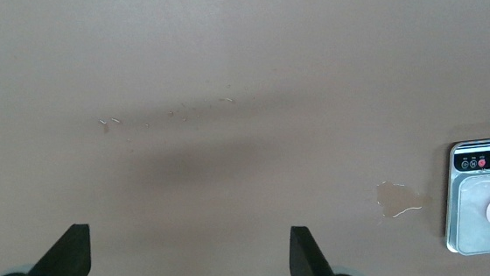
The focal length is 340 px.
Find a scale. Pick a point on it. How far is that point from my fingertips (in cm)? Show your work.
Where the fingertips would meet: pixel (191, 233), depth: about 16.4 cm
Scale: pixel (467, 229), depth: about 57.3 cm
Forward = object depth - fingertip depth = 57.3 - 16.4 = 40.9 cm
Right of the fingertips: about 44.5 cm
Down from the fingertips: about 14.8 cm
Straight-line distance = sqrt(forward^2 + right^2 + down^2) = sqrt(40.9^2 + 44.5^2 + 14.8^2) = 62.2 cm
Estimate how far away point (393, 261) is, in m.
0.62
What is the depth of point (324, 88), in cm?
54.8
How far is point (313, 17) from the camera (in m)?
0.53
